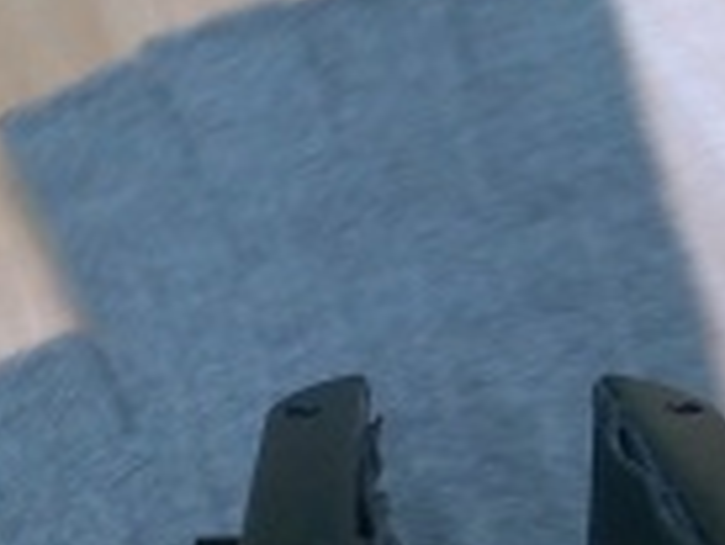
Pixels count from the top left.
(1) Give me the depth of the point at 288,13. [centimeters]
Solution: Approx. 18.1 centimeters.
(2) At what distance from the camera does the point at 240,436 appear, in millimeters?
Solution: Approx. 160 millimeters.
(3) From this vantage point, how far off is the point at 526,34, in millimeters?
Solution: Approx. 171 millimeters.
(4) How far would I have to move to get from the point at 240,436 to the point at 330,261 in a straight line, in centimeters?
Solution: Approx. 2.8 centimeters.
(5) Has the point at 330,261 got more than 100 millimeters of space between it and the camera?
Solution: Yes.
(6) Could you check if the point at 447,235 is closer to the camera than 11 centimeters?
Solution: No.
